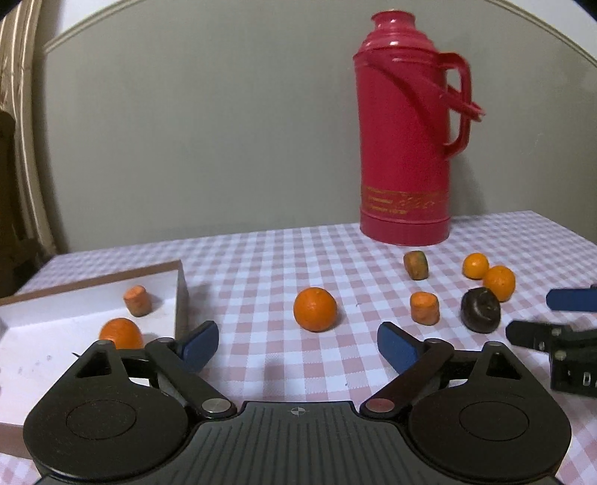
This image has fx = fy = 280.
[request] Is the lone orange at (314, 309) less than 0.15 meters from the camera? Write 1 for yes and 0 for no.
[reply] 0
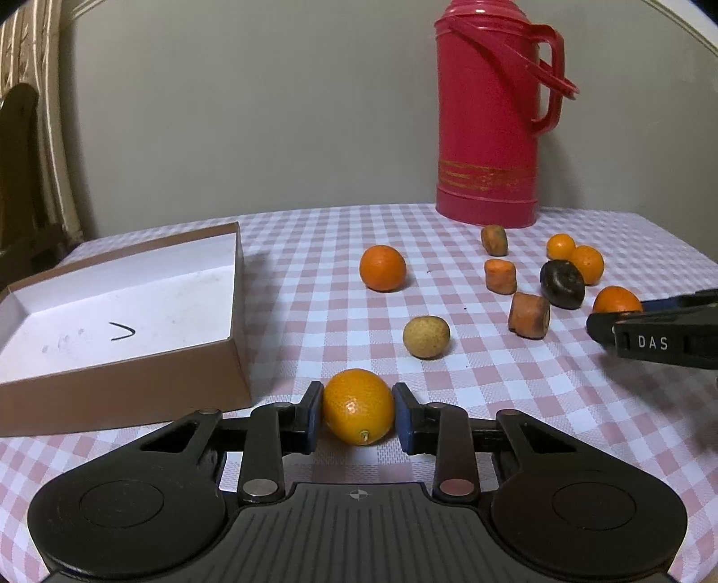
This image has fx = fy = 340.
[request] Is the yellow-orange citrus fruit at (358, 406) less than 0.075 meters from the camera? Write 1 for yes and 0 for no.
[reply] 0
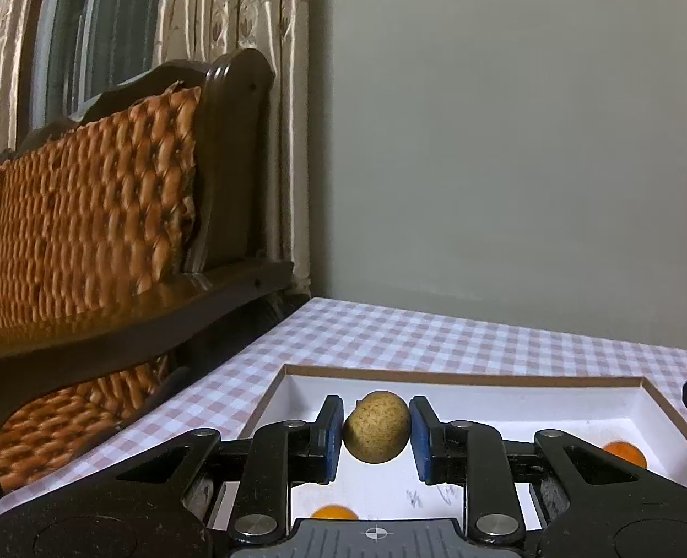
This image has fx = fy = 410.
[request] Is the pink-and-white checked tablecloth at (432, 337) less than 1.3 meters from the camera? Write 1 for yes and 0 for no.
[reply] 1
